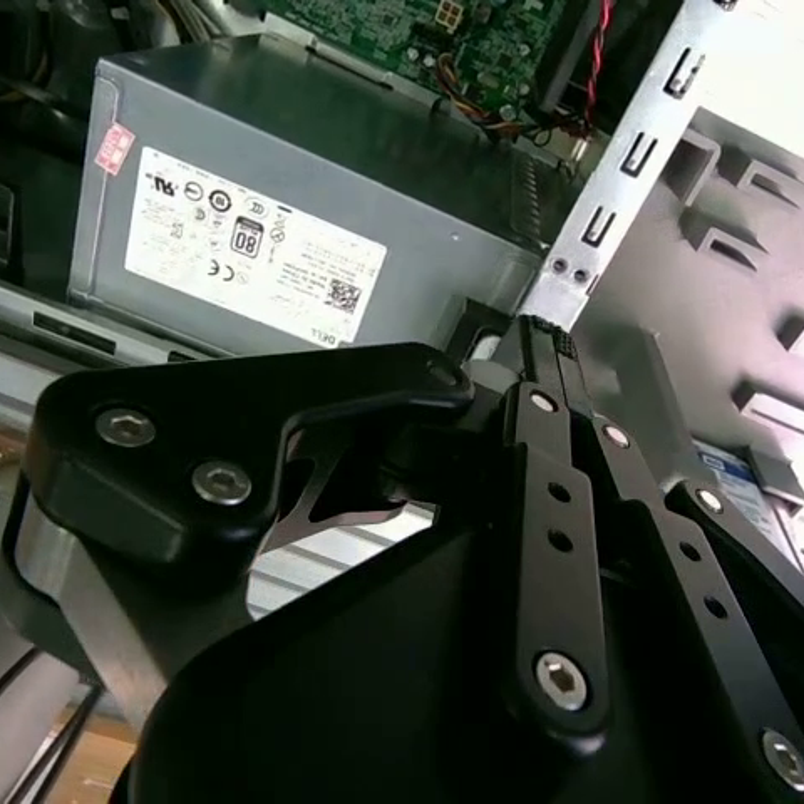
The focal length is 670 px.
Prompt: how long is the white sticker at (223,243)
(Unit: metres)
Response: 0.077 metres or so.

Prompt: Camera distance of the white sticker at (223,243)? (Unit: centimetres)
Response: The camera is 20.9 centimetres from the white sticker at (223,243).

